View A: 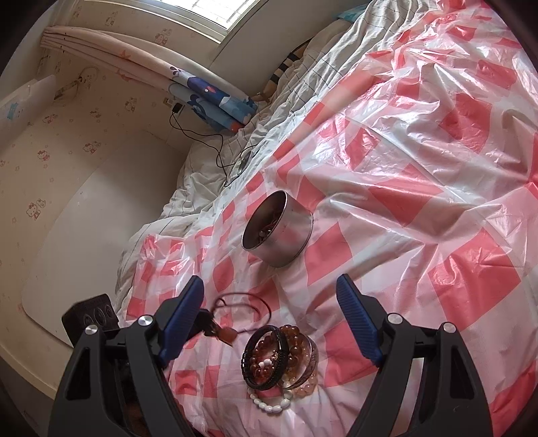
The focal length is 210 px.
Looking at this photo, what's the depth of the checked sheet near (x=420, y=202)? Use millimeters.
141

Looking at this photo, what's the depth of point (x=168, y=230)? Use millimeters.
636

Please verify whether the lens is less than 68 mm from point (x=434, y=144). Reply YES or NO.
NO

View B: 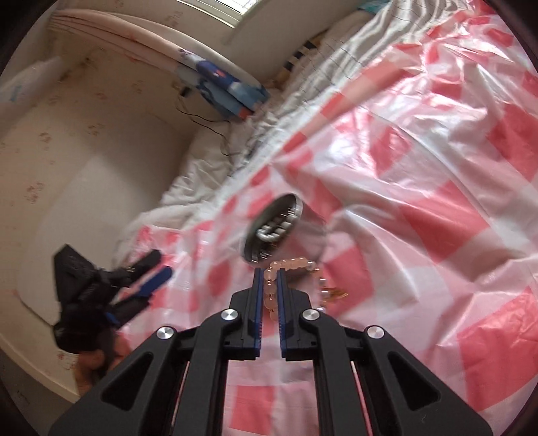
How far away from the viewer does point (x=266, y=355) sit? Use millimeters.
185

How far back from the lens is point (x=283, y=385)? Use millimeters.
145

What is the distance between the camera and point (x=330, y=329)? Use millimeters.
69

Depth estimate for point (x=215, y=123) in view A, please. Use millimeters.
921

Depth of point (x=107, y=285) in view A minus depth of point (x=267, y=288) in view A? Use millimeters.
377

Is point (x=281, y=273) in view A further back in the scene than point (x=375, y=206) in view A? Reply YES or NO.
YES

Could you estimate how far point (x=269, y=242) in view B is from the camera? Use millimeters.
260

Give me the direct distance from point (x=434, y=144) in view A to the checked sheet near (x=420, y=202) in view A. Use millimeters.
67

